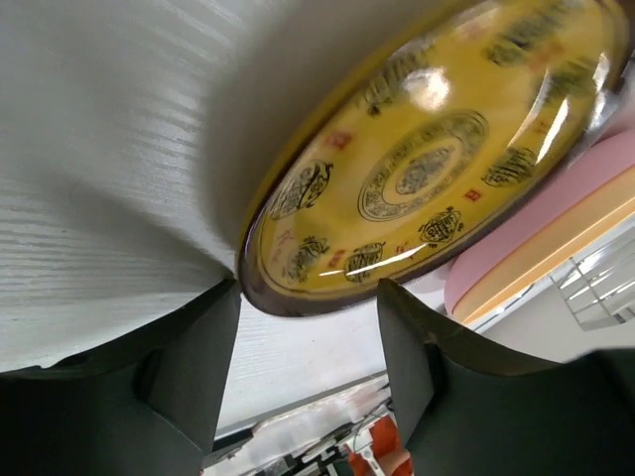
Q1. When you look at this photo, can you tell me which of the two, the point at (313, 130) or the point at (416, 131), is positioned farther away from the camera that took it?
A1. the point at (416, 131)

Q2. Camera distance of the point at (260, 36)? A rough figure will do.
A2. 0.07 m

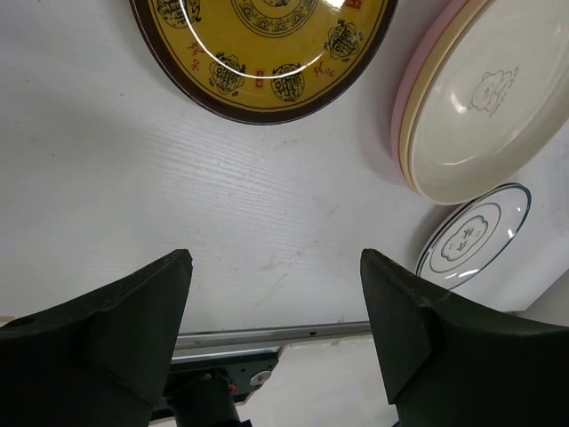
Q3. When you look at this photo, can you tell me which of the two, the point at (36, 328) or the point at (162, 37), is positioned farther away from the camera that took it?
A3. the point at (162, 37)

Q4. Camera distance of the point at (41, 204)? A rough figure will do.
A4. 0.20 m

